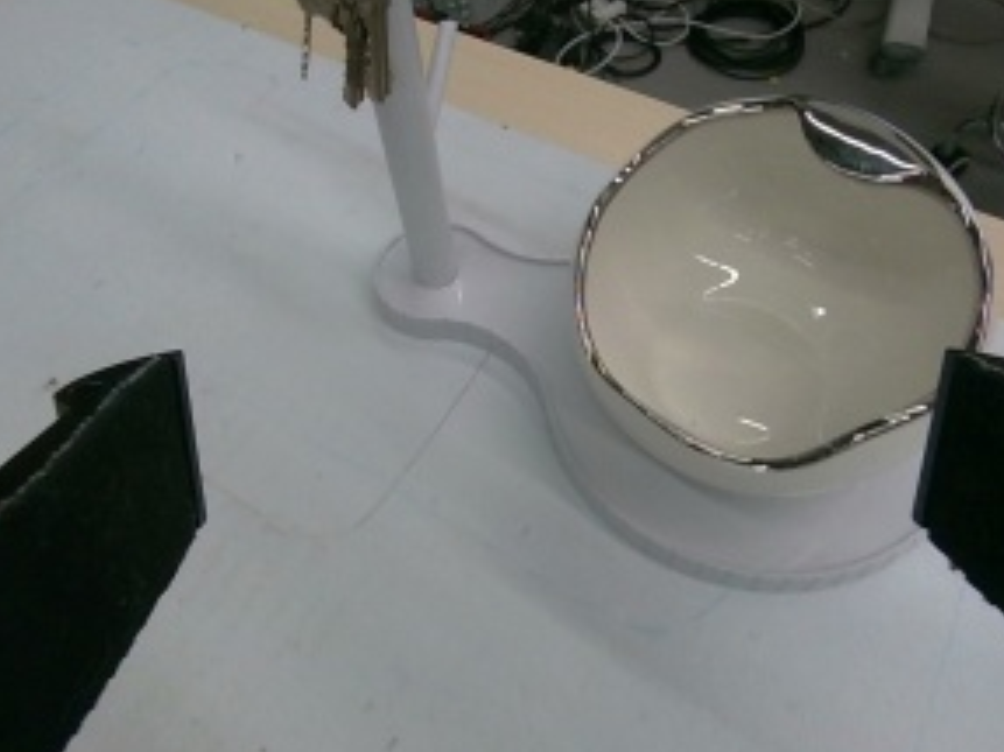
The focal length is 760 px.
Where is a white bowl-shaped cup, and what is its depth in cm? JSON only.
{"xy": [781, 281], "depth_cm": 29.8}
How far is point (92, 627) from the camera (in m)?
0.07
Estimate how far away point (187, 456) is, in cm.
8.8
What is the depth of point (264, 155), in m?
0.42
